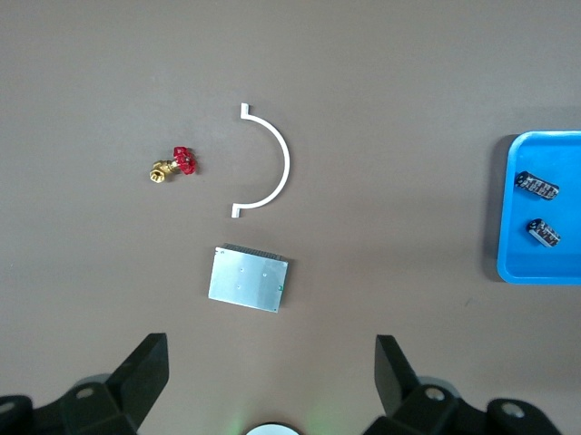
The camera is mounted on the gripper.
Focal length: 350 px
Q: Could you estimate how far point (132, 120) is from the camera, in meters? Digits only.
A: 0.625
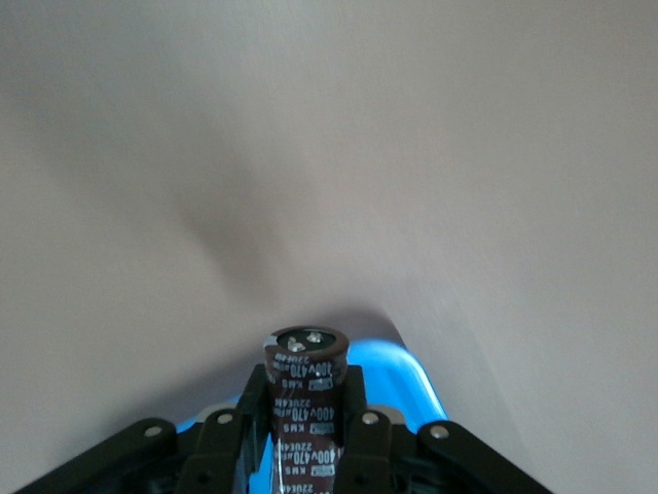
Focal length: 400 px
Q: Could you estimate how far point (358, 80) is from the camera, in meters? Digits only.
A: 0.229
